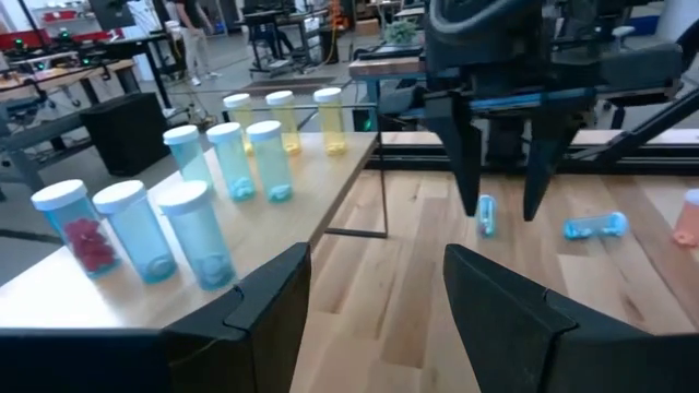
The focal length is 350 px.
the depth at the point at column 307, row 68? Reply in plain English. Answer: Estimated at 546.4 cm.
What distance is the point at column 338, row 288 from the camera at? Reply in plain English. Answer: About 39.7 cm from the camera.
which one closer to camera, the point at column 470, row 79 or the point at column 372, row 190? Reply in plain English. Answer: The point at column 470, row 79 sits closer.
